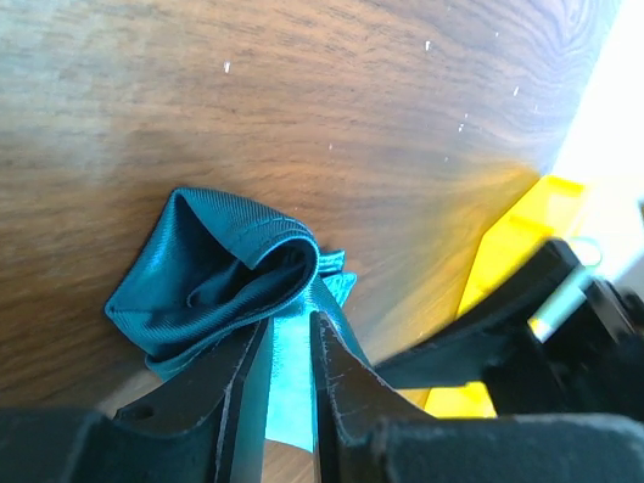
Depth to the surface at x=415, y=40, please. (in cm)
Roughly 18.5 centimeters.
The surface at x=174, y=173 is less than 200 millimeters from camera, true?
Yep
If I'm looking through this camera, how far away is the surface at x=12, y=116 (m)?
The surface at x=12, y=116 sits about 0.080 meters away.
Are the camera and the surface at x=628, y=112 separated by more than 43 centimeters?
Yep
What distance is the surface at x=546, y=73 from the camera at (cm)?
I'd say 38.4 centimeters.
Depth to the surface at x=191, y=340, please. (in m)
Somewhere near 0.120 meters.
